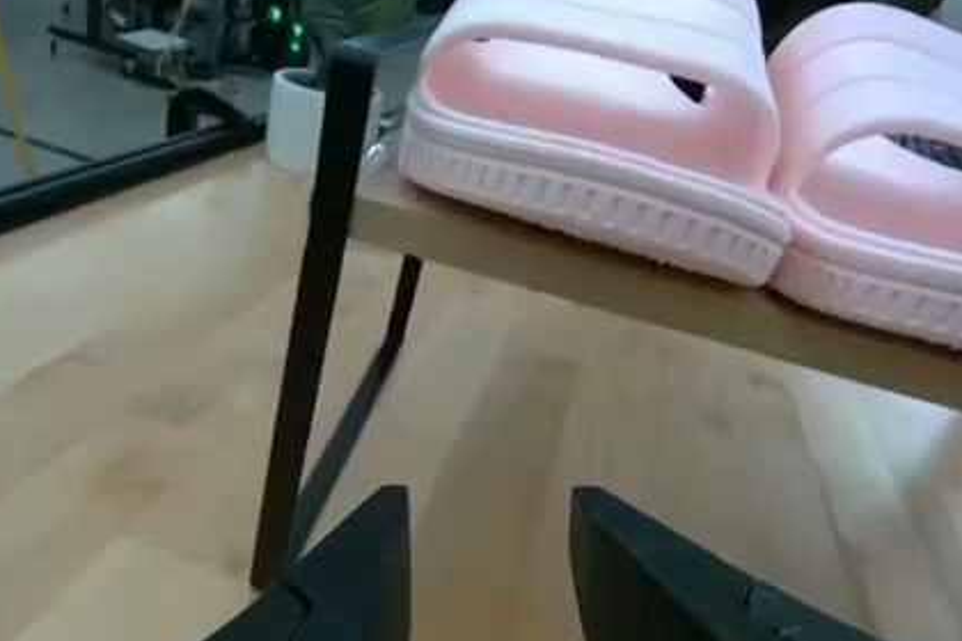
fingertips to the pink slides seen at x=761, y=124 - 5.1 inches
